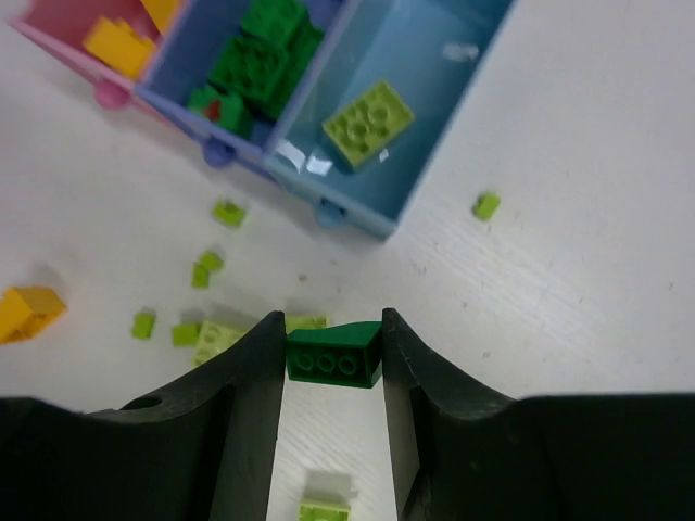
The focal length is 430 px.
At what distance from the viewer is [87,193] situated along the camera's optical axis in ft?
0.94

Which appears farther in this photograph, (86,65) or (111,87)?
(111,87)

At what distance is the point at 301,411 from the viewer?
27.9 centimetres

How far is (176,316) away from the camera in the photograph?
282 millimetres

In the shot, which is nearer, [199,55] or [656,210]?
[199,55]

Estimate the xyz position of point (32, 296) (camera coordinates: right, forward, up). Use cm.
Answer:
(-19.6, 26.1, -2.0)

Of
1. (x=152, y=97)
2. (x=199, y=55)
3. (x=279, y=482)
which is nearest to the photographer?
(x=152, y=97)

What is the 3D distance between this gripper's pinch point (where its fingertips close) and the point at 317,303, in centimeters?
13.4

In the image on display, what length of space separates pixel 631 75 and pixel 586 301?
0.509 feet

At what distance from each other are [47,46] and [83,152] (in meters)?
0.08

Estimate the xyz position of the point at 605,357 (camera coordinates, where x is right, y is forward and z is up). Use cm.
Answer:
(16.7, 27.8, -6.2)

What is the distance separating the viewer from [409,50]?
28.4 centimetres

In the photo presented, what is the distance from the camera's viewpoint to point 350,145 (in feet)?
0.86

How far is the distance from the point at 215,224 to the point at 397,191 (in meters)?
0.12

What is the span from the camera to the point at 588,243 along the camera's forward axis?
0.923 ft

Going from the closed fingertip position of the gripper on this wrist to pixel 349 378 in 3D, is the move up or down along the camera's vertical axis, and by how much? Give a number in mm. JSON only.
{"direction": "down", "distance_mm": 18}

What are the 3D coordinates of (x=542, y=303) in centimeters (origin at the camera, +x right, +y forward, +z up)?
(12.6, 28.0, -2.6)

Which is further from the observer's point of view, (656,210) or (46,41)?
(656,210)

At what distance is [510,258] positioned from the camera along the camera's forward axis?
0.28 metres

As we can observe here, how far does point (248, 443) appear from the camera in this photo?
3.47 inches

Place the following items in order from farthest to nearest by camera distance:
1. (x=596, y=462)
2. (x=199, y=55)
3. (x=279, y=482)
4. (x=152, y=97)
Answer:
(x=279, y=482)
(x=199, y=55)
(x=152, y=97)
(x=596, y=462)

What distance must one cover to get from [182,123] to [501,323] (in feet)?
0.75

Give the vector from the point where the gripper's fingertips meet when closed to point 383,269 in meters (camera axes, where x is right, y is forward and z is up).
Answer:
(0.028, 0.133, 0.015)

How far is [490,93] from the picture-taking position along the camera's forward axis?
28.6 cm

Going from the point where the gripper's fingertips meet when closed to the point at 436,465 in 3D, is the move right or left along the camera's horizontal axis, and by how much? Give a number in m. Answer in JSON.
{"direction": "right", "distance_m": 0.017}

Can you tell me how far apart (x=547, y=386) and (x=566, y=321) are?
0.145ft

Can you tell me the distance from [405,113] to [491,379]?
0.582ft
